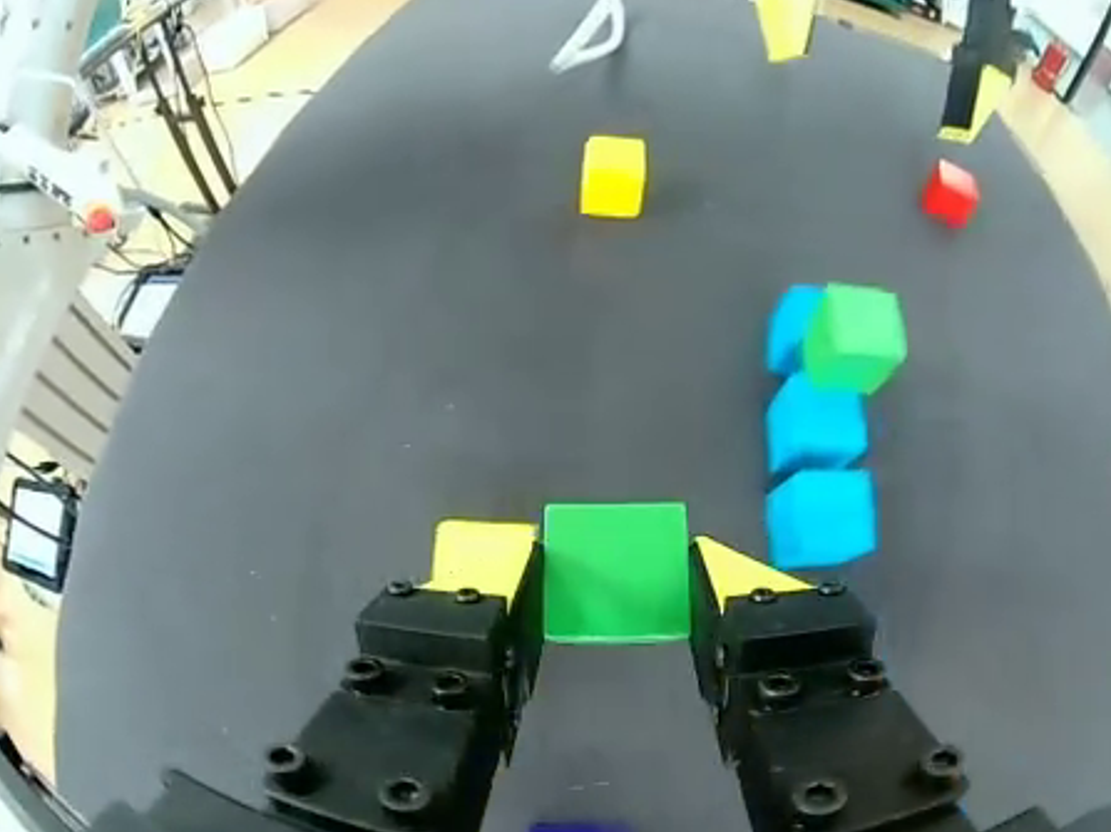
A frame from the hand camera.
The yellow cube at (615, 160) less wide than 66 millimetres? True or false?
true
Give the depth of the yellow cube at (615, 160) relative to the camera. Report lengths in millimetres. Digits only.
256
